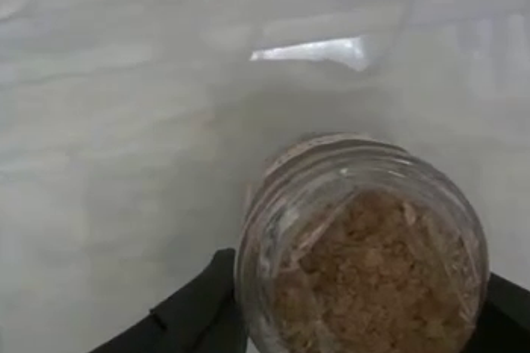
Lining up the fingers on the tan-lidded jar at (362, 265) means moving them 0.00 metres to the right and 0.02 metres up.
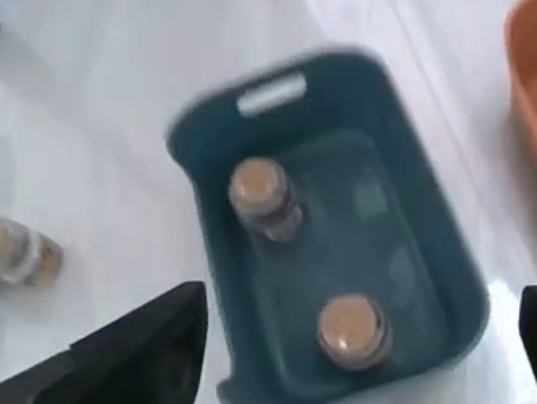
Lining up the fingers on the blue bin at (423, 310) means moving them 0.06 metres to the right and 0.12 metres down.
